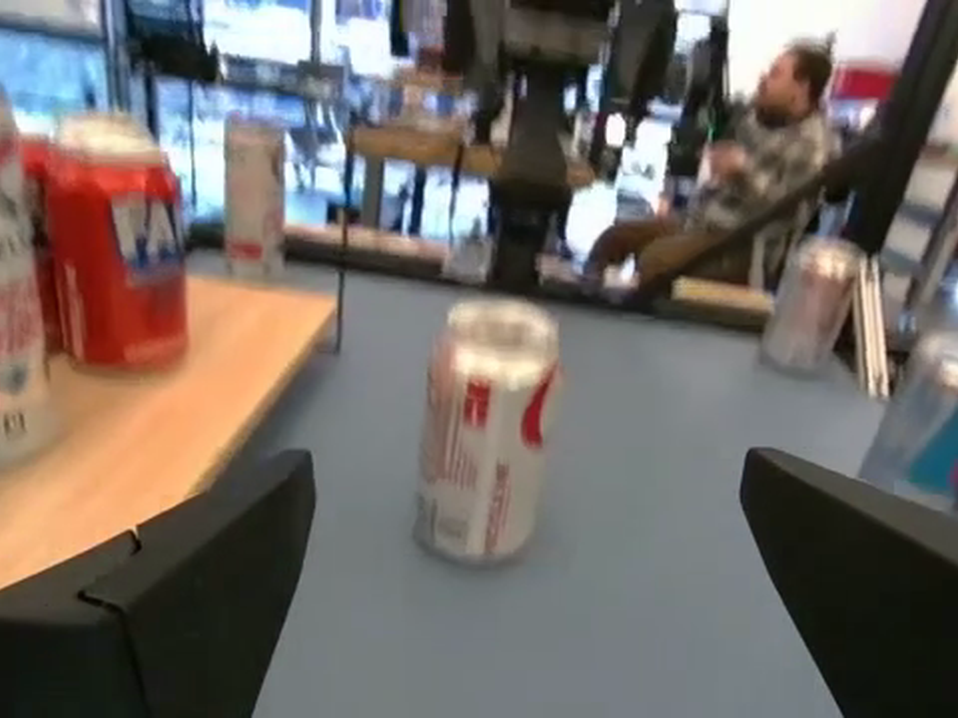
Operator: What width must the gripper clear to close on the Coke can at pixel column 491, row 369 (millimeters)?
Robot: Somewhere near 59 mm.
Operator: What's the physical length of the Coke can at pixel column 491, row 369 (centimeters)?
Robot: Around 14.0 cm long.
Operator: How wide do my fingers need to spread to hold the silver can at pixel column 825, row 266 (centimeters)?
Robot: Roughly 7.0 cm.
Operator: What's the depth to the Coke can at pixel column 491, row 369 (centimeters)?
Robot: Estimated at 29.7 cm.
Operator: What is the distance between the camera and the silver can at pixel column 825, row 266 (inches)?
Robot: It's about 24.4 in away.
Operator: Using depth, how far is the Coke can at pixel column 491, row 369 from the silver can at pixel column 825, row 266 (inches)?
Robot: Close to 18.7 in.
